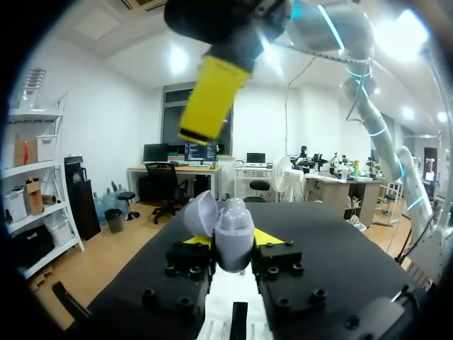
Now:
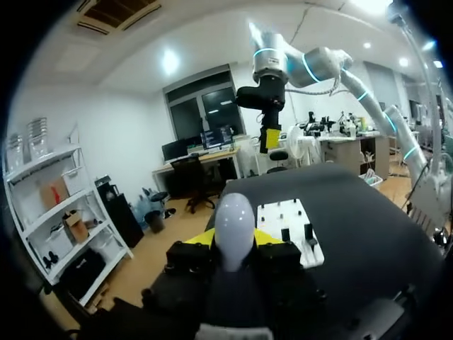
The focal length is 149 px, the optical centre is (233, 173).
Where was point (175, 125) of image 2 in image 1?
[164, 127]
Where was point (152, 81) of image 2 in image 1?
[155, 75]
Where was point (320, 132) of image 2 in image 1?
[309, 168]
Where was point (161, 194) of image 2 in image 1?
[128, 194]
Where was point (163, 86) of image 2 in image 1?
[165, 84]
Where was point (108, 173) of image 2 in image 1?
[82, 153]
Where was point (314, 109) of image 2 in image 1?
[308, 145]
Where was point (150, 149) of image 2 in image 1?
[131, 144]
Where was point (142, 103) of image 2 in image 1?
[139, 94]
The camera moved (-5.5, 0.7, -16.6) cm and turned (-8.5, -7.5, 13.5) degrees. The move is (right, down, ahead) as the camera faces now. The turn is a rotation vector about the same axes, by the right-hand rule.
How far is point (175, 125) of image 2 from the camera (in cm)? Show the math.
In image 1: (164, 127)
Lens distortion: too large to triangulate
Depth ≈ 331.7 cm
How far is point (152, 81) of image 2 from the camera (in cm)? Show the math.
In image 1: (155, 75)
Lens distortion: too large to triangulate
Depth ≈ 222.8 cm
